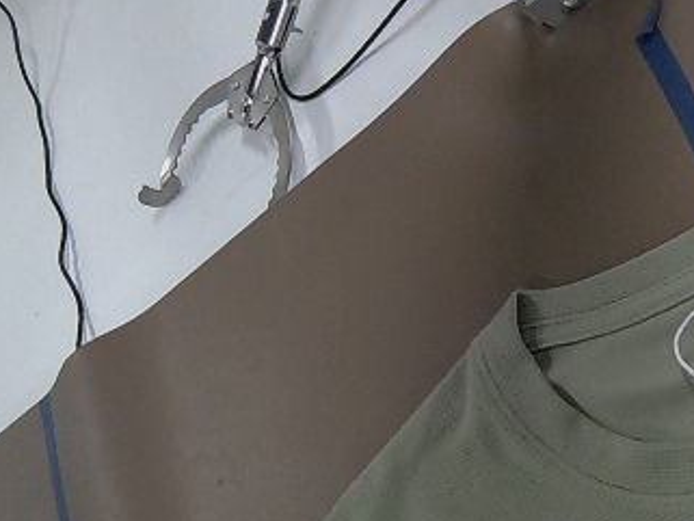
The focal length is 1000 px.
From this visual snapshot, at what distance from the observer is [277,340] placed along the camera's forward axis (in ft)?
1.606

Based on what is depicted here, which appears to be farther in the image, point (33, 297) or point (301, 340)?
point (33, 297)

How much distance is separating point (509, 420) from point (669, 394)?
6.6 cm

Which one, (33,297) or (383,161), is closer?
(383,161)

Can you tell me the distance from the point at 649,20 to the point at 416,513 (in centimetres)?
21.8

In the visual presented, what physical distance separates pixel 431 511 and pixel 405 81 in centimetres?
31.4

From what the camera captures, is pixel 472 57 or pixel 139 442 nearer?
pixel 472 57

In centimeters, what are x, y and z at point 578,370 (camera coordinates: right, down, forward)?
(8.8, 4.2, 37.2)

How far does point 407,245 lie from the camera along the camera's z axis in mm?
450

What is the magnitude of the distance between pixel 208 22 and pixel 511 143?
42.0 cm

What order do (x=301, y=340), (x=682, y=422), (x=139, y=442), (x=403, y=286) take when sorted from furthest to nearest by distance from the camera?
(x=139, y=442)
(x=301, y=340)
(x=403, y=286)
(x=682, y=422)

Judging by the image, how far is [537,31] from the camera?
42.8 cm

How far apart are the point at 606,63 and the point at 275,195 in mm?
295

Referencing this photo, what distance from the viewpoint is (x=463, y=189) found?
0.437 meters

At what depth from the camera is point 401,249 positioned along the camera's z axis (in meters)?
0.452

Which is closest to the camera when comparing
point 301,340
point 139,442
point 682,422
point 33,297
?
point 682,422

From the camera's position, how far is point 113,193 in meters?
0.811

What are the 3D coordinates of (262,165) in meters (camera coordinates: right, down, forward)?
(-0.056, -0.063, 0.697)

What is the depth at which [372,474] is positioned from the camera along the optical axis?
0.422 metres

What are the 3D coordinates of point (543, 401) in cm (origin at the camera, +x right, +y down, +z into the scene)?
(7.5, 5.4, 37.5)

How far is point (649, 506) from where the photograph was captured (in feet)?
1.108

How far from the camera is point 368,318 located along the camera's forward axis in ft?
1.490

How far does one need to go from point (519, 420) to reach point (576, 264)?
65 mm
